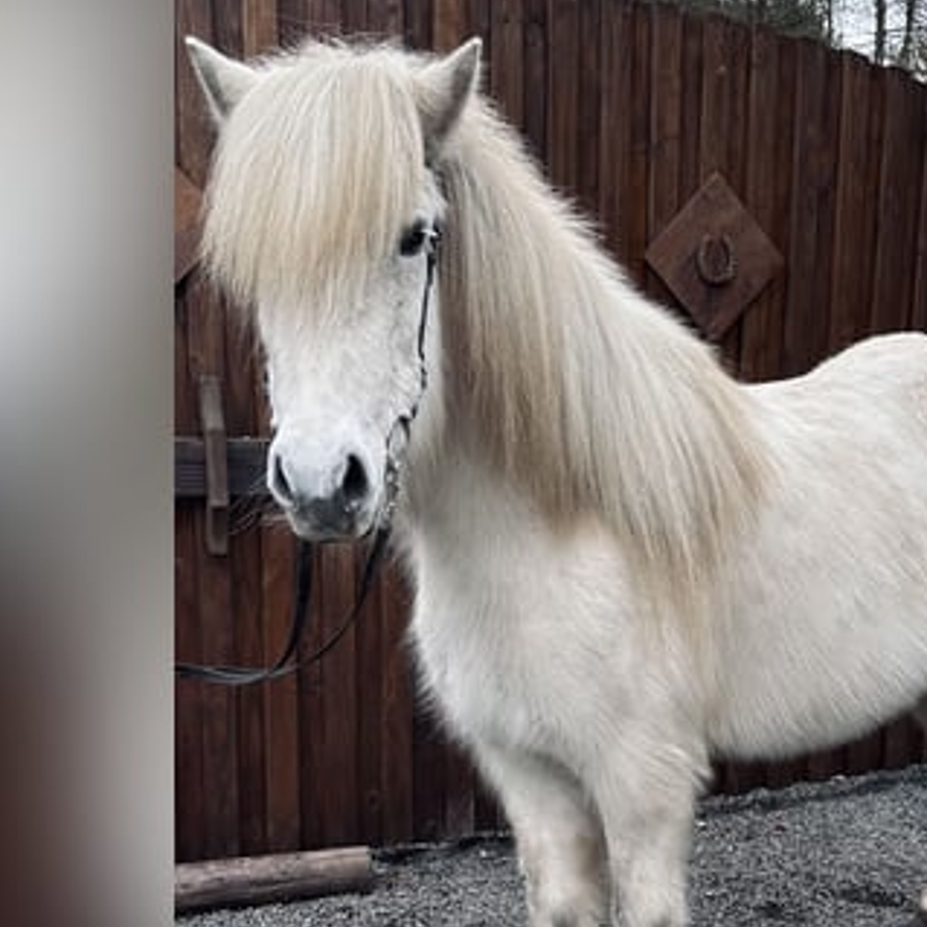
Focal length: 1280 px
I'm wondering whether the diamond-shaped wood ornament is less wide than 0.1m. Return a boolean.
False

